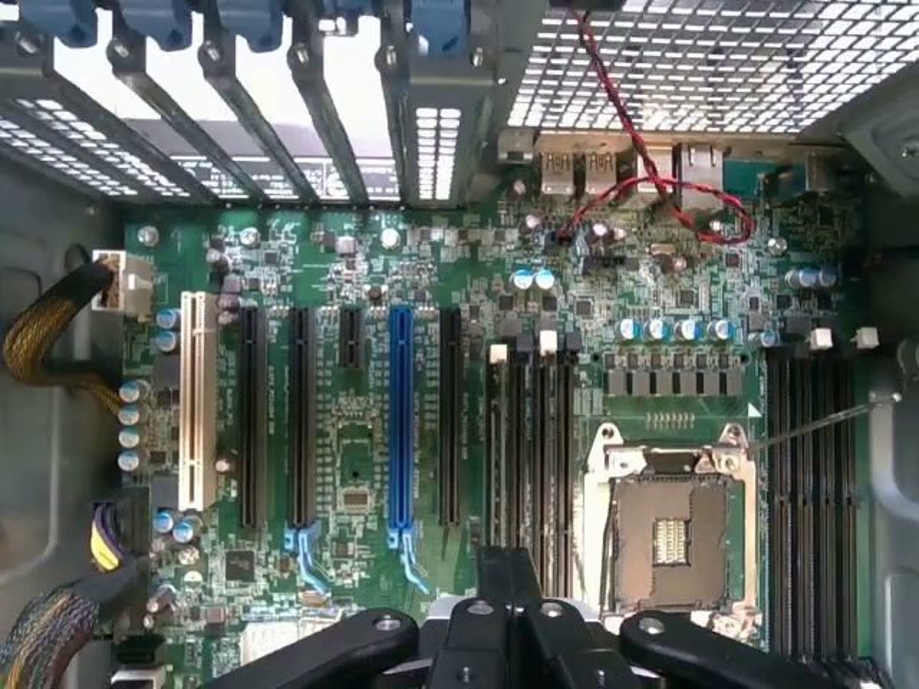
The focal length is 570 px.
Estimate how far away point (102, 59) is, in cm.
13.1
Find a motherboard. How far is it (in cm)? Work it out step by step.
Pixel: (371, 395)
Edges: (124, 448), (780, 401)
Apparent size = sqrt((780 - 124)^2 + (448 - 401)^2) = 658 px
True size ≈ 27.8 cm
Depth = focal length * true size / apparent size = 570 * 27.8 / 658 = 24.1 cm
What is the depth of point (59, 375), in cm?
19.4
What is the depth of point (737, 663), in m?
0.083
